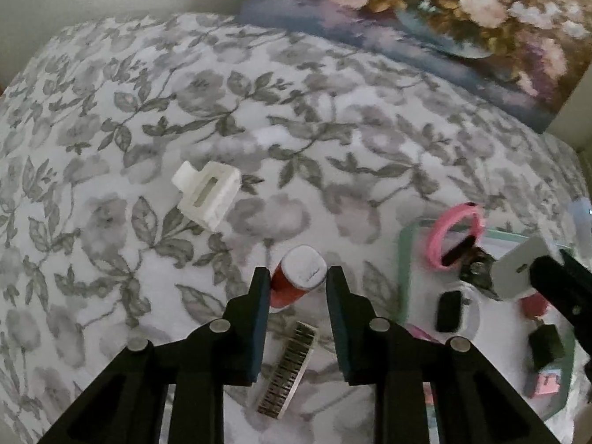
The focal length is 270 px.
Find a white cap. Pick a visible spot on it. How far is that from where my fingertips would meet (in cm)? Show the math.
Where the fingertips would meet: pixel (294, 276), depth ≈ 13.1 cm
White cap: pixel (305, 267), depth ≈ 11.9 cm
Ahead = object depth - fingertip depth = 11.9 - 13.1 = -1.2 cm
Right of the fingertips ≈ 0.5 cm
Down from the fingertips ≈ -0.7 cm
Distance = √(ahead² + right² + down²) = √((-1.2)² + 0.5² + (-0.7)²) = 1.5 cm
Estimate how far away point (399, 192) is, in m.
0.252
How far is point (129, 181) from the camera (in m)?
0.225
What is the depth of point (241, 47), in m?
0.324
